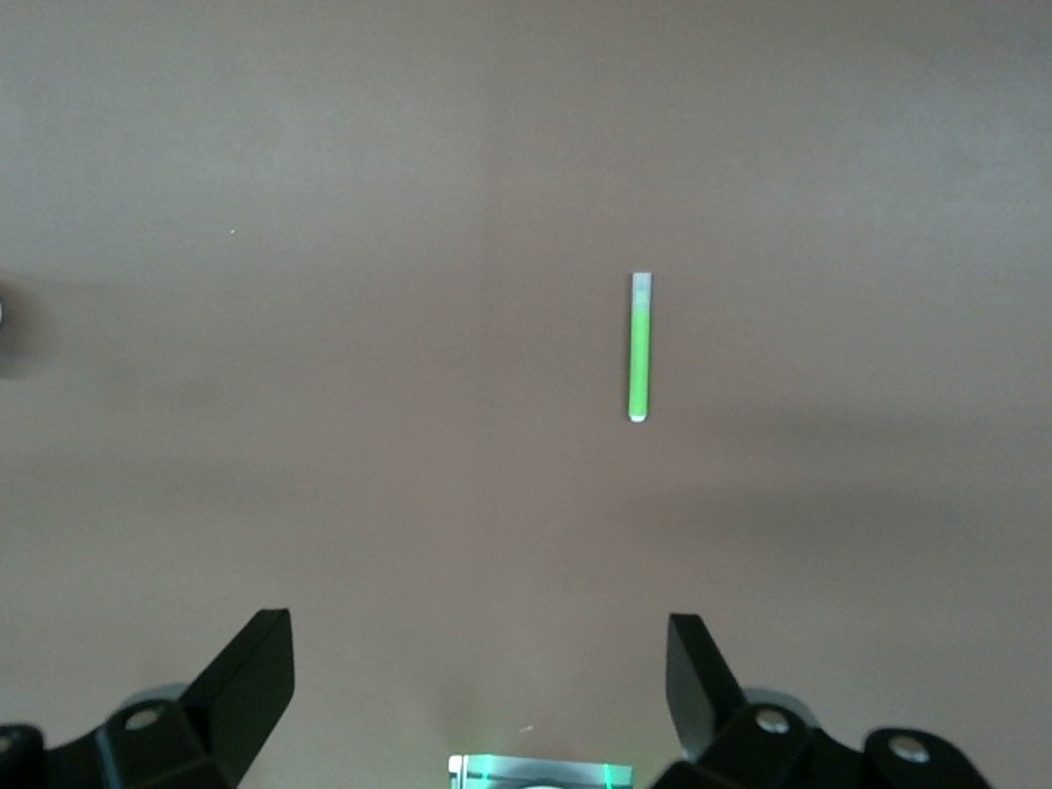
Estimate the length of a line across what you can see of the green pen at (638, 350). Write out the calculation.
Actual size ≈ 13.2 cm
Edges: (637, 421), (641, 273)
Apparent size = √((641 - 637)² + (421 - 273)²) = 148 px
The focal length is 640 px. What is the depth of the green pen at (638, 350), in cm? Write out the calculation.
Distance from the camera = focal length × actual size / apparent size = 640 × 13.2 / 148 = 57.1 cm
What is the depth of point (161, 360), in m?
0.591
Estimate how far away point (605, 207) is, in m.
0.545
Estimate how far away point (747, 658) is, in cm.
63.4
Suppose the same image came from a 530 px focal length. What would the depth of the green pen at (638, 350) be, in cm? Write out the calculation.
Distance from the camera = focal length × actual size / apparent size = 530 × 13.2 / 148 = 47.3 cm
